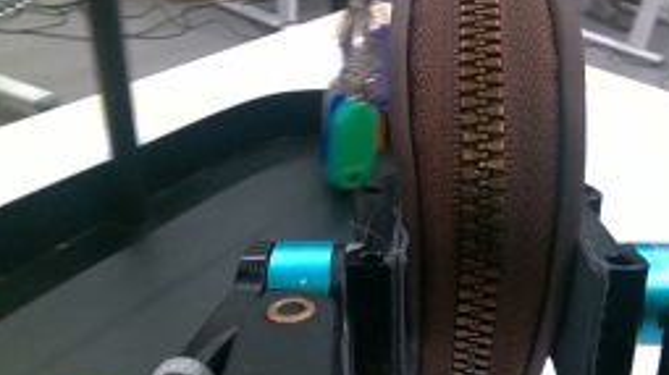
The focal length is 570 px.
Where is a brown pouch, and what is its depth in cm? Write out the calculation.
Pixel: (486, 121)
Endpoints: (402, 199), (581, 199)
Apparent size = 581 - 402 = 179 px
Physical size ≈ 2.5 cm
Distance from the camera = focal length * physical size / apparent size = 570 * 2.5 / 179 = 8.0 cm
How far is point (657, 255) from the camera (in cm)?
8.4
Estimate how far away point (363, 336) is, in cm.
8.5
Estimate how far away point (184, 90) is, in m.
0.39
